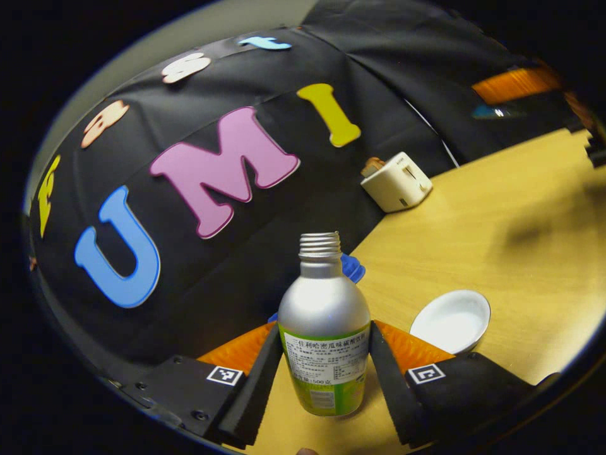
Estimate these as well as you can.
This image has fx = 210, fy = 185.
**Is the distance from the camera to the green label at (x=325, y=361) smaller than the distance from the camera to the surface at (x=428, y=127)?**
yes

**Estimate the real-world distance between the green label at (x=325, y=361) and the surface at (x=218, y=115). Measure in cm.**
66 cm

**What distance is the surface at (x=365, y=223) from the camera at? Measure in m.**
0.62 m

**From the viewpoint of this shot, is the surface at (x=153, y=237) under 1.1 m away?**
yes

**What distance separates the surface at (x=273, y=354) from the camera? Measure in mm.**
93 mm

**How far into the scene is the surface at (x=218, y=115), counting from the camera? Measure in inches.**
19 in

